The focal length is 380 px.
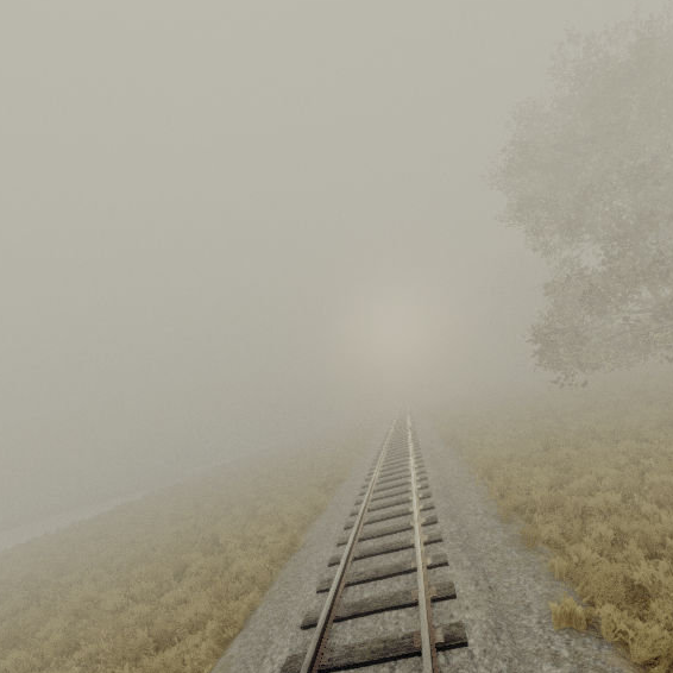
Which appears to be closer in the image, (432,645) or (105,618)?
(432,645)

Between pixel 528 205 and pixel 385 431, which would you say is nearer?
pixel 528 205

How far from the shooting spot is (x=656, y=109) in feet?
51.7

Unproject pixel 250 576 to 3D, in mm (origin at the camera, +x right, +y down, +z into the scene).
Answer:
(-2162, 6104, 9551)

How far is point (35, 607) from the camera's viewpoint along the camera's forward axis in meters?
11.5

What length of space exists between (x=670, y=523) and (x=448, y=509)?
4467mm

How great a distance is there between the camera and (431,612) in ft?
17.4

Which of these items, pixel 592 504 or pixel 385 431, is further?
pixel 385 431

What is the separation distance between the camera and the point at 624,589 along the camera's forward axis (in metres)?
4.98

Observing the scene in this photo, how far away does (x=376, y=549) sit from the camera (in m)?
8.07

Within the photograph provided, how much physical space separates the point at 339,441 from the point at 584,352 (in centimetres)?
2513

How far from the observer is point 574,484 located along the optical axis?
31.0 ft

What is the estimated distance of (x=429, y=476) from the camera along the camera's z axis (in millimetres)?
13336

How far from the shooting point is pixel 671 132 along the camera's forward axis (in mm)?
15863

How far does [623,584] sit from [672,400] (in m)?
14.7

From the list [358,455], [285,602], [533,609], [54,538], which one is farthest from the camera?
[54,538]

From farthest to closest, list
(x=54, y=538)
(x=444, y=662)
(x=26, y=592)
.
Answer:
(x=54, y=538) > (x=26, y=592) > (x=444, y=662)

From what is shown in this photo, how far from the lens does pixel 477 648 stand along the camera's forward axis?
4.46 meters

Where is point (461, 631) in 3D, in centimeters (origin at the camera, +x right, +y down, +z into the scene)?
(161, 380, 474)
